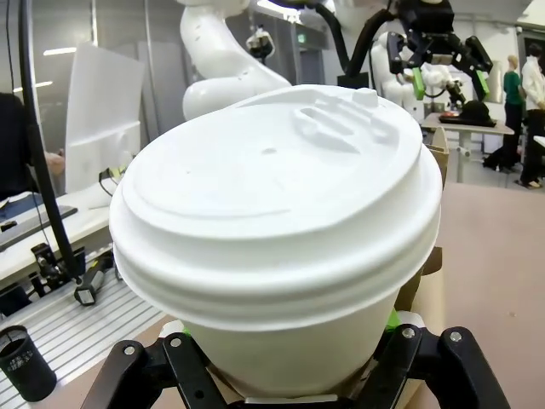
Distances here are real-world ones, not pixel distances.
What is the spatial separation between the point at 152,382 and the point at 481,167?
485.5 centimetres

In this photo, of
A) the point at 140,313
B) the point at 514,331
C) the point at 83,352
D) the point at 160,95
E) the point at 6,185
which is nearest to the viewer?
the point at 514,331

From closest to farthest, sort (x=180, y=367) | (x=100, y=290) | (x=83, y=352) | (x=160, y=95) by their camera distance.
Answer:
1. (x=180, y=367)
2. (x=83, y=352)
3. (x=100, y=290)
4. (x=160, y=95)

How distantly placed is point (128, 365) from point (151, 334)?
0.23 meters

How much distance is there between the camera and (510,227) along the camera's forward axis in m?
0.40

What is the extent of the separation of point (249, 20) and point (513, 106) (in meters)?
3.84

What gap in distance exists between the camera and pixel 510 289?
10.70 inches

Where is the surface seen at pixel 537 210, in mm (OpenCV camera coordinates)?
(508, -1, 437)

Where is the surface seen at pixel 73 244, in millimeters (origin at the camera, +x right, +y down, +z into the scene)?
(-519, 87, 689)

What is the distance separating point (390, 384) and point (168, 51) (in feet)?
12.41

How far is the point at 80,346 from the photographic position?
1.503 ft

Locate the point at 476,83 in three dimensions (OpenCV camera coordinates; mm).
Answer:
(271, -171, 324)

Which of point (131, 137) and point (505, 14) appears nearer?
point (131, 137)

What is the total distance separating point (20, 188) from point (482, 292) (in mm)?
1569

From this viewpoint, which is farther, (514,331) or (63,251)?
(63,251)

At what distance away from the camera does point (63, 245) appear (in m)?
0.46

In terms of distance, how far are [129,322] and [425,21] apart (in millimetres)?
699

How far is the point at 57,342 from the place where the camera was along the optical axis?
46.4cm

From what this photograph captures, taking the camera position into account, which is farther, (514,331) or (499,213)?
(499,213)

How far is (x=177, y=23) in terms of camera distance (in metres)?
3.10

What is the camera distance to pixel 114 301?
0.60 meters

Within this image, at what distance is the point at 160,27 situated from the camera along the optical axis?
293.7 cm

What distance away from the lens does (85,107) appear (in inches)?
25.31
